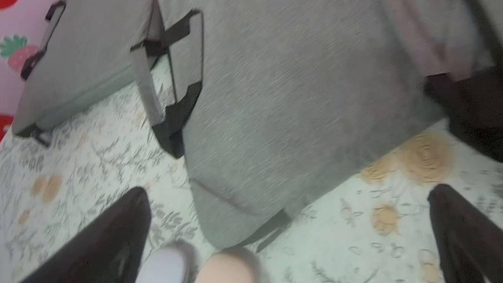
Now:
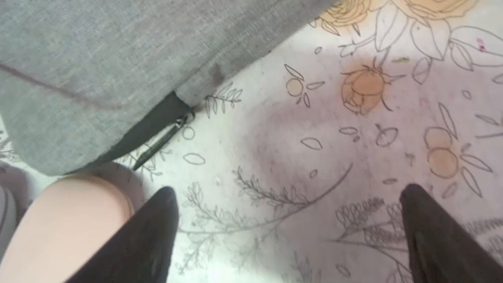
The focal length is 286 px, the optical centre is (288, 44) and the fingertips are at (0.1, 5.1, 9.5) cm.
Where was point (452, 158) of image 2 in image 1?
[435, 270]
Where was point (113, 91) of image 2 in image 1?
[253, 205]
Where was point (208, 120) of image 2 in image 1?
[297, 227]
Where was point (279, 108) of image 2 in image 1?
[337, 225]
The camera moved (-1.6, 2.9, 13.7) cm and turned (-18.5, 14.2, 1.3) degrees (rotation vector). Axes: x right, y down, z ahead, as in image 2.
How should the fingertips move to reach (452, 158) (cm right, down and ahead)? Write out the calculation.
Match in image 1: (435, 270)
Lens distortion: small
Corrected for the turn = (435, 270) rotated by (18.5, -14.2, -1.3) degrees = (341, 134)
Disparity in x = 341 − 452 = -111 px
Pixels from centre = 341 − 288 = 53 px
Depth = (focal length × move right − pixels from centre × move ahead) ÷ disparity = (286 × (-1.6) − 53 × 13.7) ÷ (-111) = (-457.6 − 726.1) ÷ (-111) = -1183.7 ÷ (-111) = 10.7 cm
Right of the camera ≈ 6.2 cm
Down from the camera ≈ 3.9 cm
Offset = (right, down, depth) − fingertips = (6.2, 3.9, 10.7) − (0.1, 5.1, 9.5) = (6.1, -1.2, 1.2) cm
Between the fingers? no
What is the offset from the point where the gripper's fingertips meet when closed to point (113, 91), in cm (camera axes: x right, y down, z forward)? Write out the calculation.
Match in image 1: (253, 205)
Lens distortion: small
Corrected for the turn = (253, 205) rotated by (18.5, -14.2, -1.3) degrees = (188, 106)
Disparity in x = 188 − 113 = 75 px
Pixels from centre = 188 − 288 = -100 px
Depth = (focal length × move right − pixels from centre × move ahead) ÷ disparity = (286 × (-1.6) − (-100) × 13.7) ÷ 75 = (-457.6 − (-1370)) ÷ 75 = 912.4 ÷ 75 = 12.2 cm
Right of the camera = (x − centre x) × depth ÷ focal length = (113 − 288) × 12.2 ÷ 286 = -7.5 cm
Down from the camera = (y − centre y) × depth ÷ focal length = (91 − 44) × 12.2 ÷ 286 = 2.0 cm
Offset = (right, down, depth) − fingertips = (-7.5, 2.0, 12.2) − (0.1, 5.1, 9.5) = (-7.6, -3.1, 2.7) cm
Between the fingers? no
